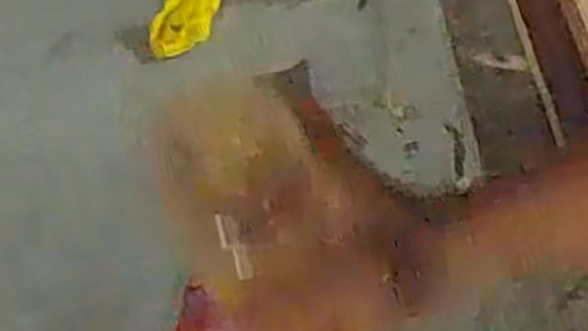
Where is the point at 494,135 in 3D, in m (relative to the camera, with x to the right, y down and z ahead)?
(0.117, -0.017, 0.533)

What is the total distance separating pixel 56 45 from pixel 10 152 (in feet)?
0.280

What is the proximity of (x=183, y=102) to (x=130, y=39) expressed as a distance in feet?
0.232

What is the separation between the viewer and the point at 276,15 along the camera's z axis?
60.6cm

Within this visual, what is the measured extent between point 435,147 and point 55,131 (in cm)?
23.1

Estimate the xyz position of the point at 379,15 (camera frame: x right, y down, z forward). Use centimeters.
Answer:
(5.5, -9.7, 59.5)

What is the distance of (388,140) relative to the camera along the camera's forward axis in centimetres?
53.9

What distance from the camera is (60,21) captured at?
24.71 inches

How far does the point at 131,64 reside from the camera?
1.968ft

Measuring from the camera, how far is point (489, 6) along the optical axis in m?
0.587

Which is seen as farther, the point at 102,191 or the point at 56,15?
the point at 56,15

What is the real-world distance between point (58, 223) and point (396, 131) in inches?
7.85

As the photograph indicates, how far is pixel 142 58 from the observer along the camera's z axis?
0.597 meters

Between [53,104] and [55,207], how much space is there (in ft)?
0.266

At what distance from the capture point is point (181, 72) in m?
0.584

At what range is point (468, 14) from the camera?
58.6 cm

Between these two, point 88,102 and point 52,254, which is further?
point 88,102

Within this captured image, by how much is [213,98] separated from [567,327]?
0.250m

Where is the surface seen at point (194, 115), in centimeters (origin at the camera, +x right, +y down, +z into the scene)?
(-6.0, -3.0, 56.3)

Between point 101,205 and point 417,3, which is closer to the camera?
point 101,205

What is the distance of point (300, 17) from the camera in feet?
1.977
